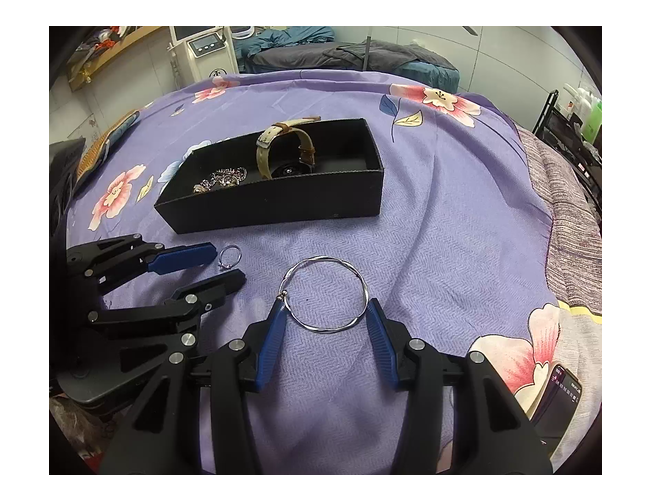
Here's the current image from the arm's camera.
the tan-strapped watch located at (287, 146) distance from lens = 20 centimetres
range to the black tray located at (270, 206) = 15 centimetres
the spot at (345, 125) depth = 18 centimetres
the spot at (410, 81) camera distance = 31 centimetres
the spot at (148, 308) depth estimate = 8 centimetres
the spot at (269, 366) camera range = 8 centimetres
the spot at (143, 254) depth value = 11 centimetres
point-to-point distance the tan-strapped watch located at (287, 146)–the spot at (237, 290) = 15 centimetres
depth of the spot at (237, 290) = 14 centimetres
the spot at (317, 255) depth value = 14 centimetres
